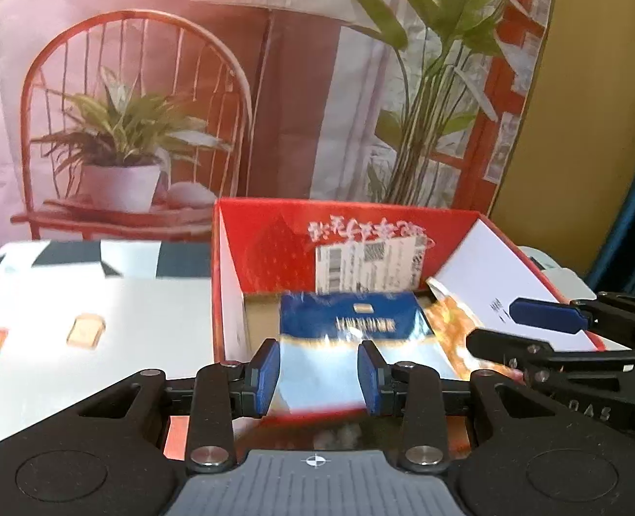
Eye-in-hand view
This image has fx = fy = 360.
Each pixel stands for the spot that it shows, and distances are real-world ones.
As the crow flies, point 222,167 to point 209,252 is 0.16 m.
Point 222,167 sits 0.56 m from the camera.
The depth of point 595,289 is 0.62 m.
The scene depth at point 541,227 is 0.68 m.
The camera sees point 397,318 at a depth of 0.32 m.
The distance separating point 194,133 and point 397,318 is roughly 0.41 m.
Measured from the camera, point 194,133 is 0.51 m away.
The camera is separated from point 122,318 by 0.35 m.
